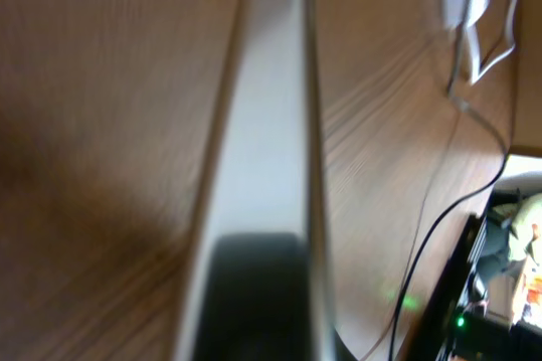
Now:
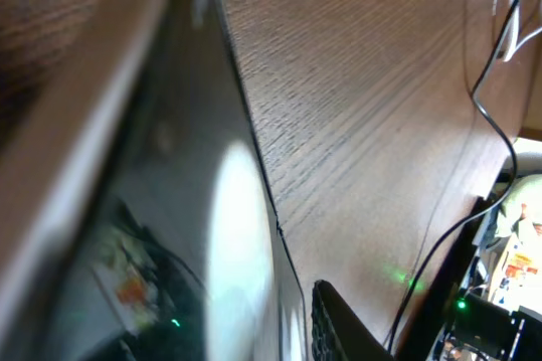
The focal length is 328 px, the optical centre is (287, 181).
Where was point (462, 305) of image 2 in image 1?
[460, 322]
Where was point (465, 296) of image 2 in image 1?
[463, 313]
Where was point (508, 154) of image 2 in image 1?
[499, 169]
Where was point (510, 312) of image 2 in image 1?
[509, 327]
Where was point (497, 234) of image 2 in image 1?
[511, 257]
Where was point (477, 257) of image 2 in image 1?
[473, 274]
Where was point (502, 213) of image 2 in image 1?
[513, 235]
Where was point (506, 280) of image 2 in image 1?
[528, 306]
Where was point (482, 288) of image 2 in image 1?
[482, 305]
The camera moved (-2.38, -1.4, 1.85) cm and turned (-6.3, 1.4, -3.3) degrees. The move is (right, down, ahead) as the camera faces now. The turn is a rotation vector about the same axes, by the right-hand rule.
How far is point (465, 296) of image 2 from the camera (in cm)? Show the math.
In image 1: (463, 313)
Lens distortion: small
Without the rotation = (463, 313) rotated by (6.3, -1.4, 3.3) degrees = (440, 280)
Shift in x = 440 - 465 = -25 px
Pixels from centre = 440 - 287 = 153 px
Depth = (focal length * move right - pixels from centre * move ahead) / shift = (328 * (-2.38) - 153 * 1.85) / (-25) = (-780.64 - 283.05) / (-25) = -1063.69 / (-25) = 42.5 cm
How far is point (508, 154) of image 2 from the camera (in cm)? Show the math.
In image 1: (499, 169)
Lens distortion: small
Without the rotation = (499, 169) rotated by (6.3, -1.4, 3.3) degrees = (491, 145)
Shift in x = 491 - 508 = -17 px
Pixels from centre = 491 - 287 = 204 px
Depth = (focal length * move right - pixels from centre * move ahead) / shift = (328 * (-2.38) - 204 * 1.85) / (-17) = (-780.64 - 377.4) / (-17) = -1158.04 / (-17) = 68.1 cm
